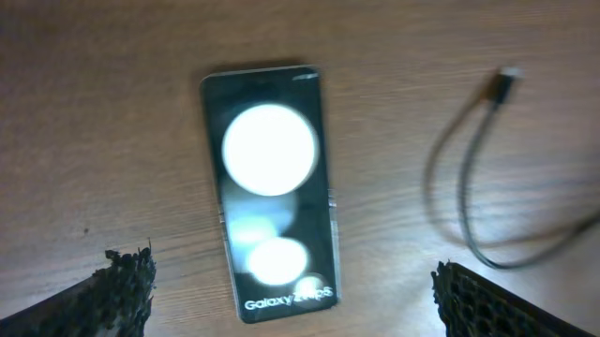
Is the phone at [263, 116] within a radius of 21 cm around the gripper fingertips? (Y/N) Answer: Y.
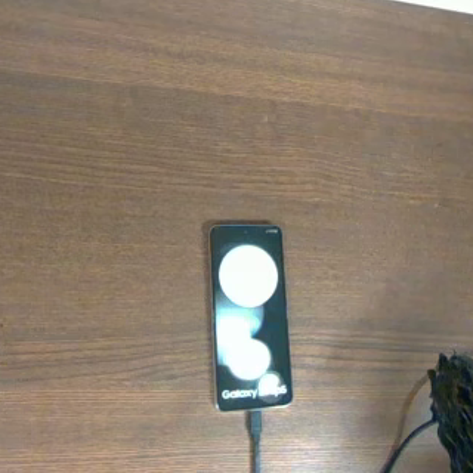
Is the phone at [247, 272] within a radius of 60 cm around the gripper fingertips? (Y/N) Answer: Y.
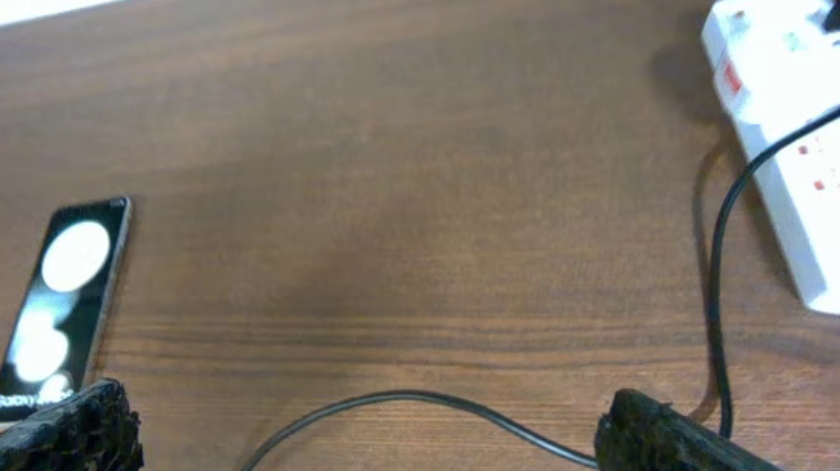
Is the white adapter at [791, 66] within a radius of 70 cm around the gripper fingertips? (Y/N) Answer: Y.
